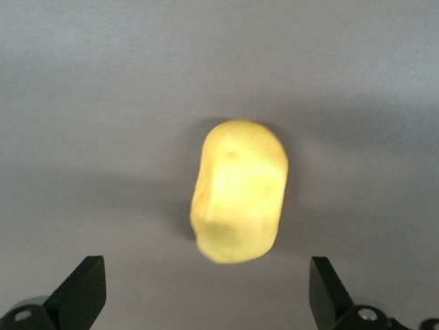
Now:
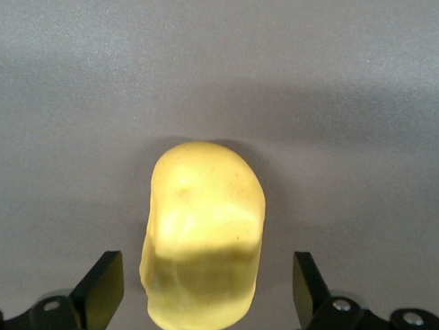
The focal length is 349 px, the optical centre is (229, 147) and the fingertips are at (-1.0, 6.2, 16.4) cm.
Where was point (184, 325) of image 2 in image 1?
[226, 252]
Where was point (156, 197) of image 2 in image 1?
[209, 158]
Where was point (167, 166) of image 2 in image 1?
[219, 137]
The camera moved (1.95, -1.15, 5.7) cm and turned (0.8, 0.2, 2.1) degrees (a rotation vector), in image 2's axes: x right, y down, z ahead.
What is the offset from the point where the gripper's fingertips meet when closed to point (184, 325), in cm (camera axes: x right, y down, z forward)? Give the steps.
Same point in image 1: (226, 252)
Lens distortion: small
With the camera's turn undone = (226, 252) rotated by (-0.8, -0.2, -2.1) degrees = (229, 257)
Shift in y = 257 - 325 = -68 px
Pixels from centre = 257 - 147 = 110 px
Depth = (focal length * move down - pixels from centre * move ahead) / shift = (349 * (-1.15) - 110 * 5.7) / (-68) = (-401.35 - 627) / (-68) = -1028.35 / (-68) = 15.1 cm
Right of the camera = (x - centre x) * depth / focal length = (184 - 229) * 15.1 / 349 = -1.9 cm
Down from the camera = (y - centre y) * depth / focal length = (325 - 147) * 15.1 / 349 = 7.7 cm
Offset = (right, down, depth) - fingertips = (-1.9, 7.7, 15.1) - (-1.0, 6.2, 16.4) = (-0.9, 1.5, -1.3) cm
Is that point where the fingertips would close? maybe
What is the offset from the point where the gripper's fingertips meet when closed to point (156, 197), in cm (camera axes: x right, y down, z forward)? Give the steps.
Same point in image 1: (209, 158)
Lens distortion: small
With the camera's turn undone = (209, 158) rotated by (-0.8, -0.2, -2.1) degrees = (208, 164)
Shift in x = 208 - 156 = 52 px
Pixels from centre = 208 - 229 = -21 px
Depth = (focal length * move right - pixels from centre * move ahead) / shift = (349 * 1.95 - (-21) * 5.7) / 52 = (680.55 - (-119.7)) / 52 = 800.25 / 52 = 15.4 cm
Right of the camera = (x - centre x) * depth / focal length = (156 - 229) * 15.4 / 349 = -3.2 cm
Down from the camera = (y - centre y) * depth / focal length = (197 - 147) * 15.4 / 349 = 2.2 cm
Offset = (right, down, depth) - fingertips = (-3.2, 2.2, 15.4) - (-1.0, 6.2, 16.4) = (-2.2, -4.0, -1.0) cm
Is that point where the fingertips would close? no
